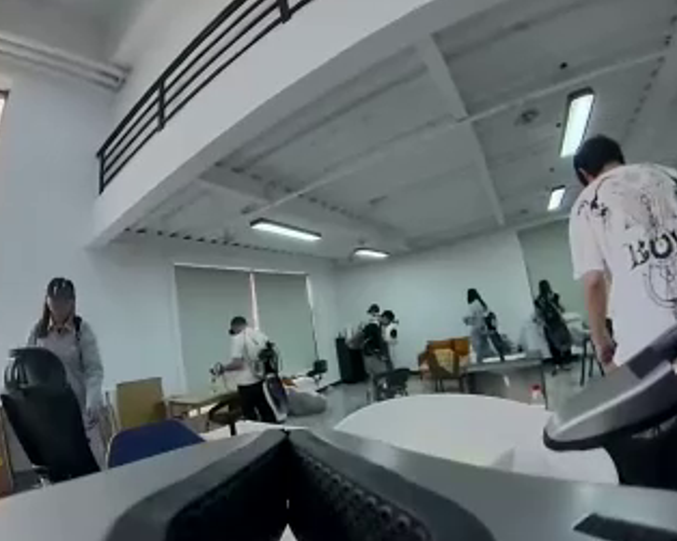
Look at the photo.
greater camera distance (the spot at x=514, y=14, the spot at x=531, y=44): the spot at x=531, y=44
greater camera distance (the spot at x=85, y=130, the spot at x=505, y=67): the spot at x=85, y=130
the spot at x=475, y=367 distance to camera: 10.8 ft
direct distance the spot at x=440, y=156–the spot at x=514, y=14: 5.6 ft
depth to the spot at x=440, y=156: 10.6 ft
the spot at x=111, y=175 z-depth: 10.4 ft
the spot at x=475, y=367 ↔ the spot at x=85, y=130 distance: 17.7 ft
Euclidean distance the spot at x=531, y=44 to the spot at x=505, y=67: 0.8 ft
